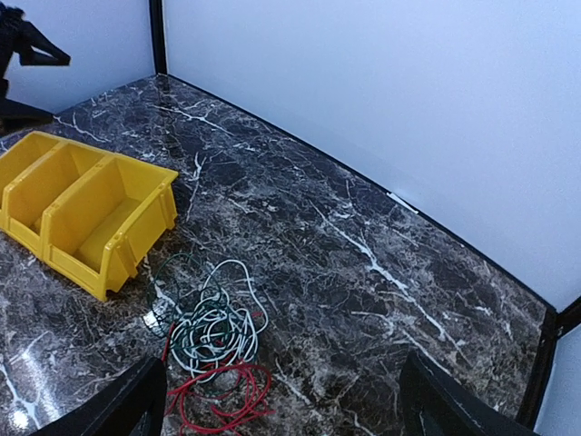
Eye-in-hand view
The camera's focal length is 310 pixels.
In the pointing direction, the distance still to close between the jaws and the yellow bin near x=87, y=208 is 27 cm.
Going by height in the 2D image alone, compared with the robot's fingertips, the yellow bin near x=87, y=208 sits higher.
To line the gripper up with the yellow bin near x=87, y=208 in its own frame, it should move 27 cm left and 6 cm down.
